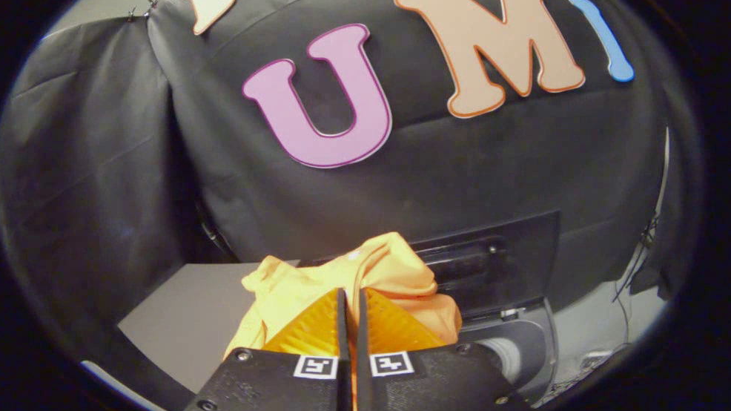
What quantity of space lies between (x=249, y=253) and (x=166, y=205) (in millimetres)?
324

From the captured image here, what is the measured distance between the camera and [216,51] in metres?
0.395

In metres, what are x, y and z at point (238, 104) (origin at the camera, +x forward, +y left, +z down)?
(0.469, 0.298, -0.270)

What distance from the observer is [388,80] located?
37.0 centimetres

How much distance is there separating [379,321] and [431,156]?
38.9 cm

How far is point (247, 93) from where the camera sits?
17.56 inches

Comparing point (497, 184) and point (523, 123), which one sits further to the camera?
point (497, 184)

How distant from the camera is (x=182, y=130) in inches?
21.45

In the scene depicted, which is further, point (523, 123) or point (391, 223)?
point (391, 223)

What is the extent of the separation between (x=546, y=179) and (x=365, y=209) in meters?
0.401

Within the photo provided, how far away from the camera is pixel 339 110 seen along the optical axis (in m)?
0.425

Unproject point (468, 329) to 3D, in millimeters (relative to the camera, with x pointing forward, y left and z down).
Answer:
(341, -179, 248)

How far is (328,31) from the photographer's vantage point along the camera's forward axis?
1.094 feet

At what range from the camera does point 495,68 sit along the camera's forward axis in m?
0.306

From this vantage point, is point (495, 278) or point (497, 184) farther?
point (497, 184)

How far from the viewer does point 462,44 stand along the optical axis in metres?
0.295

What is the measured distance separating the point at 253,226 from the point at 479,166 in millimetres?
607

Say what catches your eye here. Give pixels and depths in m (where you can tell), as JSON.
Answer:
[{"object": "washing machine", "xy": [511, 331], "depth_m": 0.315}, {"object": "orange shirt", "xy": [348, 279]}]
